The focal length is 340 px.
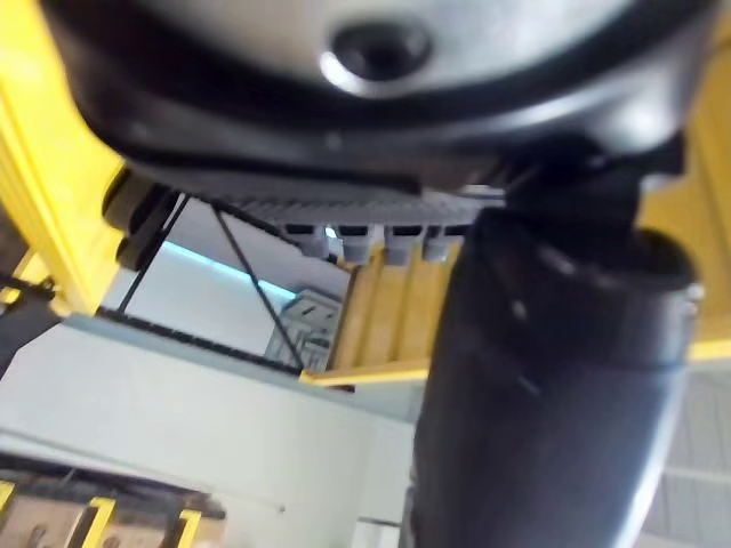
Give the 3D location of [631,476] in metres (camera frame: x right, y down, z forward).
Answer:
(0.033, 0.024, 0.045)

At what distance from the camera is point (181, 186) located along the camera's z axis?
0.064m

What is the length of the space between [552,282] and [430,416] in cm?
3.2

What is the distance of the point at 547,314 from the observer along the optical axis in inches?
1.84

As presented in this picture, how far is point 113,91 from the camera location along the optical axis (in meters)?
0.049

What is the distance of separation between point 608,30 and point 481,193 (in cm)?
2.6

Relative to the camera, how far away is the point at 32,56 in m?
0.296

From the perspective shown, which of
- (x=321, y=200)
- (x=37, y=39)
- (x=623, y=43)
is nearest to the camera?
(x=623, y=43)

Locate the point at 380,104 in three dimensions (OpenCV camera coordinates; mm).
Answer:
(0, -27, 48)

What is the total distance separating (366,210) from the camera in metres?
0.074

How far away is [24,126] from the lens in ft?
1.080

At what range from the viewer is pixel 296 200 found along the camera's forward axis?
0.224 ft

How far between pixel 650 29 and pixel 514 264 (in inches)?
1.26

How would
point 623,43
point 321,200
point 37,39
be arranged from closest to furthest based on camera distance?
1. point 623,43
2. point 321,200
3. point 37,39

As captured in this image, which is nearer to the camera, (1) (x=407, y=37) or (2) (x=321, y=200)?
(1) (x=407, y=37)

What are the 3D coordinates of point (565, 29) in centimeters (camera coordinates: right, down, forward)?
(2.2, -3.2, 4.1)

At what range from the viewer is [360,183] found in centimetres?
6.1

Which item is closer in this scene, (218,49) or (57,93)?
(218,49)

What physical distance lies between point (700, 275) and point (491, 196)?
0.242m

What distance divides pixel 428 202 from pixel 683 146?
41 millimetres

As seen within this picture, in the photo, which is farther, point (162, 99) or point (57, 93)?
point (57, 93)

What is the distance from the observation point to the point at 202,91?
0.049 m

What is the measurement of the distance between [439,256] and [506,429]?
0.069 m
